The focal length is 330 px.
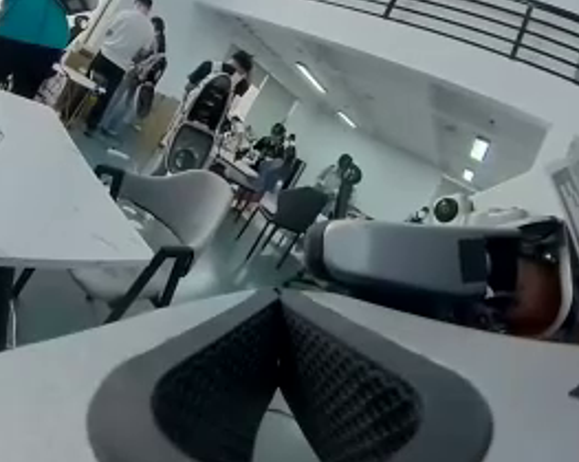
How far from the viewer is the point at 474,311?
0.15 m

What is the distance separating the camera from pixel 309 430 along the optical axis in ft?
0.34

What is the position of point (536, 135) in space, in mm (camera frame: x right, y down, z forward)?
(2835, -917, 3224)

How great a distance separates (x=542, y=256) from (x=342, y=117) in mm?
5942

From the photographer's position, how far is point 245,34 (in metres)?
5.06

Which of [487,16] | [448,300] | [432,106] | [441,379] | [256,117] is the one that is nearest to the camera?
[441,379]

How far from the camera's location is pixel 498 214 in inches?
6.57

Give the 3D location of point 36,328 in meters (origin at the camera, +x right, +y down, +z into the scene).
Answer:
(-0.927, 0.425, 1.113)

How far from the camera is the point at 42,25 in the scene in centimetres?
127.8

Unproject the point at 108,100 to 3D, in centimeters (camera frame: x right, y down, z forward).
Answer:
(-211.4, -141.4, 333.8)

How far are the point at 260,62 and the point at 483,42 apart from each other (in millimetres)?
3739

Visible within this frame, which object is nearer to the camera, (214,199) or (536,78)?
(214,199)

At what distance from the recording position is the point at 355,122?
18.277 ft

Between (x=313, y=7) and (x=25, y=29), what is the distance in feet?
11.61

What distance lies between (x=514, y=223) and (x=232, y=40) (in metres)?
6.17

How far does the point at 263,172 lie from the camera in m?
3.79

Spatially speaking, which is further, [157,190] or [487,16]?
[487,16]

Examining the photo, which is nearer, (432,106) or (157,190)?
(157,190)

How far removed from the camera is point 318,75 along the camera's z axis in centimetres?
524.5

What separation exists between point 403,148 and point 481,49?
269.5cm

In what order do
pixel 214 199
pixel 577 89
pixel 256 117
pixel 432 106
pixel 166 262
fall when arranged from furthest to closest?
1. pixel 256 117
2. pixel 432 106
3. pixel 577 89
4. pixel 214 199
5. pixel 166 262

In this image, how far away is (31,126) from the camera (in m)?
0.66

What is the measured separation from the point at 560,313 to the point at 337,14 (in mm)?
4351
